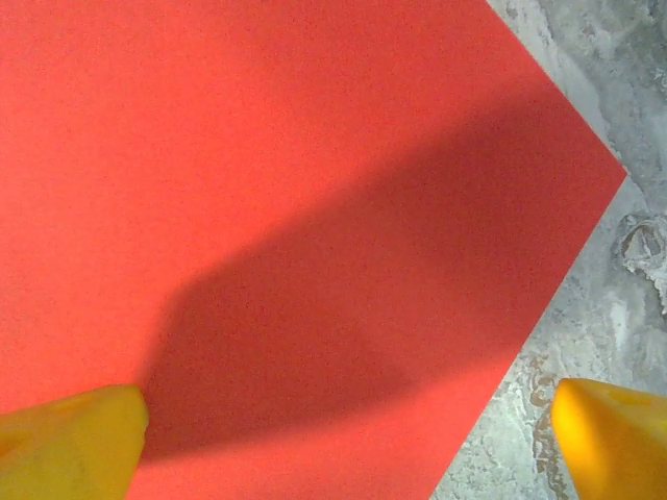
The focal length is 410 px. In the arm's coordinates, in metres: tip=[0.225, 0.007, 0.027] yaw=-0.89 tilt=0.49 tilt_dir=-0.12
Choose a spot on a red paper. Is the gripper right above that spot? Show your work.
Red paper: pixel (302, 218)
Spot straight below the gripper: (320, 375)
Gap right in the picture ≈ -0.004 m
Gap up in the picture ≈ 0.042 m
Picture right, in the arm's axes = (cos(yaw), sin(yaw)) = (cos(-0.89), sin(-0.89)) = (0.629, -0.777)
Picture up, in the arm's axes = (-sin(yaw), cos(yaw)) = (0.777, 0.629)
Move = gap right · picture right + gap up · picture up = -0.004 · (0.629, -0.777) + 0.042 · (0.777, 0.629) = (0.030, 0.030) m
Goal = tip + move = (0.225, 0.007) + (0.030, 0.030) = (0.255, 0.037) m
Length of the move = √(0.030² + 0.030²) = 0.042 m
Lined up (within 0.02 m)? 0.042 ≥ 0.02, so no
